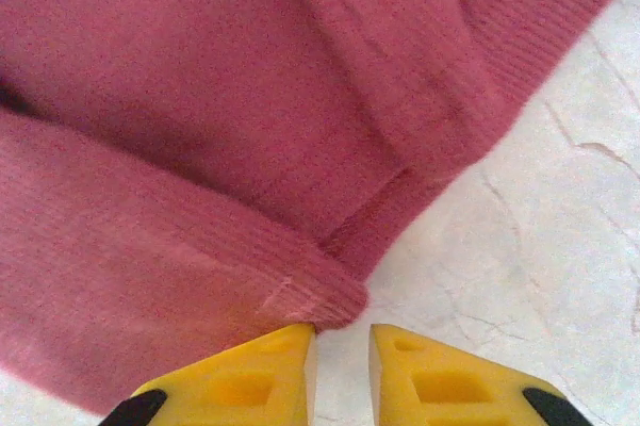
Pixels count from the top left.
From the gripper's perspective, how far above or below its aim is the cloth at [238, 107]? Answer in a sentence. For the arm to point straight at the cloth at [238, 107], its up/down shift in the gripper's own frame is 4.9 cm up.
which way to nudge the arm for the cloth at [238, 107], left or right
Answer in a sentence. From the hand's current position, the cloth at [238, 107] is to the left.
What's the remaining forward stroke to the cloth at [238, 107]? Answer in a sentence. Along where the gripper points, the separation between its tips and the cloth at [238, 107] is 1.7 cm.
